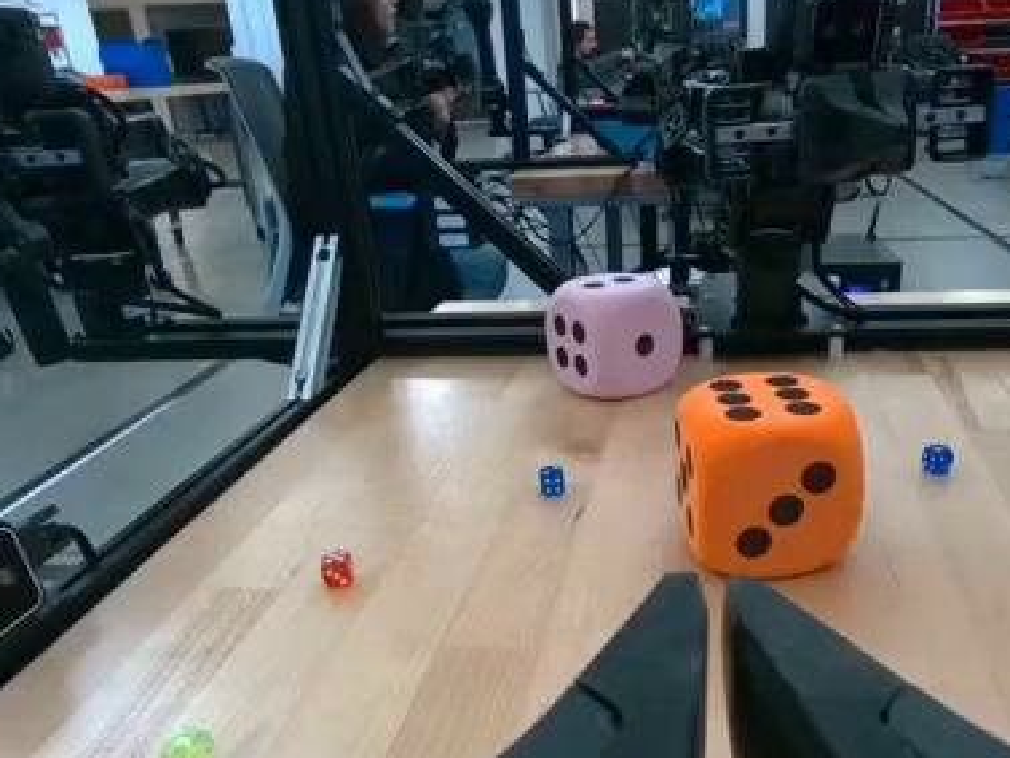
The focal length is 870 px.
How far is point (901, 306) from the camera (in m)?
0.768
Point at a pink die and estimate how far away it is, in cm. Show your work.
Pixel: (617, 330)
Opposite edges: (547, 336), (681, 336)
Span in pixels = 681 − 547 = 134 px
Real span ≈ 10.2 cm
Distance from the camera = focal length × real span / span in pixels = 870 × 10.2 / 134 = 66.2 cm
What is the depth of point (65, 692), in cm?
36.7
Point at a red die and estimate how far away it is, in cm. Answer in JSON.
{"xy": [336, 563], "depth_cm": 43.6}
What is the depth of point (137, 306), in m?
0.798
